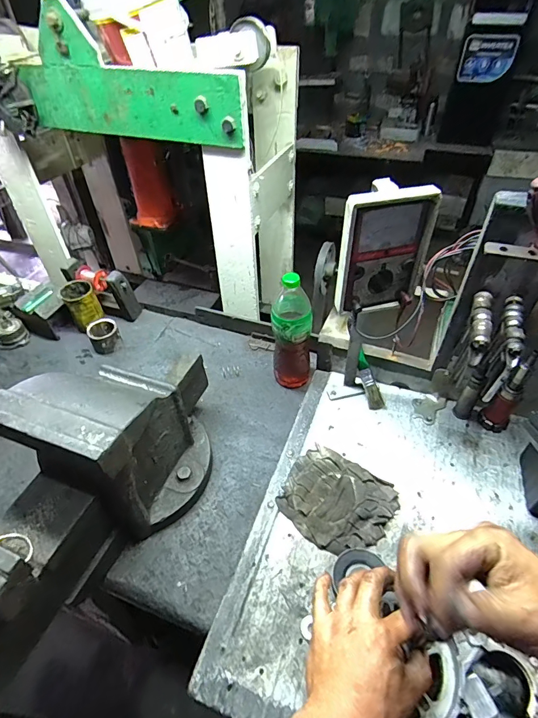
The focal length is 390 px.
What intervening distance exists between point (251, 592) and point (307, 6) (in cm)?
276.8

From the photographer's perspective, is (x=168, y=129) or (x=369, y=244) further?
(x=168, y=129)

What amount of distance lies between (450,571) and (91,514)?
477 mm

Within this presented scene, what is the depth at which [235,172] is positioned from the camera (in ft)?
2.706

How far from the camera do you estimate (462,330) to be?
653 millimetres

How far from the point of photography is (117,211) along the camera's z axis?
143.9 centimetres

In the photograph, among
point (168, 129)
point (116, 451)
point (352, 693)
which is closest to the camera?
point (352, 693)

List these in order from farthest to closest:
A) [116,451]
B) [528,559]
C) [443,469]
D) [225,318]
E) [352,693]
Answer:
[225,318]
[443,469]
[116,451]
[352,693]
[528,559]

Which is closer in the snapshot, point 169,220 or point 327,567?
point 327,567

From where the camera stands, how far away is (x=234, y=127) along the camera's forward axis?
29.66 inches

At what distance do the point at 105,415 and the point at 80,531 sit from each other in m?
0.173

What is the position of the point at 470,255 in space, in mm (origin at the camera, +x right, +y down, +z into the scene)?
(300, -154, 582)

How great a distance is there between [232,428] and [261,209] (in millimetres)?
516

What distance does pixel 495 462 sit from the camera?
67.8cm

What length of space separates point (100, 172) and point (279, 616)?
4.637 ft

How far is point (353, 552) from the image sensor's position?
565 millimetres

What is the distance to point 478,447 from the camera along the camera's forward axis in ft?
2.307

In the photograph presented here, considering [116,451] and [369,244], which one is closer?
[116,451]

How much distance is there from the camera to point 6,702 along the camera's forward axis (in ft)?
3.399

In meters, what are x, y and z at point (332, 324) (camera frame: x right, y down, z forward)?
(0.175, -0.095, 1.080)

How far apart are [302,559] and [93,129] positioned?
38.29 inches

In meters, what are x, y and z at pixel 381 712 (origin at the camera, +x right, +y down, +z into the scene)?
(0.094, 0.295, 0.327)

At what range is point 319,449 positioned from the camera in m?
0.709
